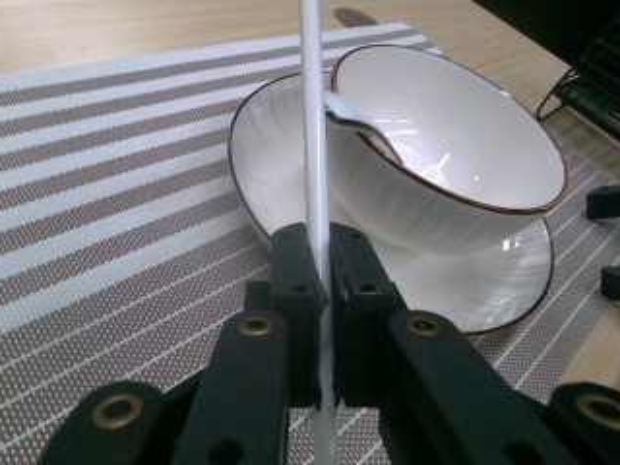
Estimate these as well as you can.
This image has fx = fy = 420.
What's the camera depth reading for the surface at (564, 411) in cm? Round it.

approximately 6 cm

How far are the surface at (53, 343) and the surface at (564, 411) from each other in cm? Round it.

approximately 16 cm

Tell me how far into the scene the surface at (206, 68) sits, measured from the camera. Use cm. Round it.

approximately 29 cm

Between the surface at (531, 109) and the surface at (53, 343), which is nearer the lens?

the surface at (53, 343)

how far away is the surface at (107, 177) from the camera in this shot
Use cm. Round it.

approximately 20 cm

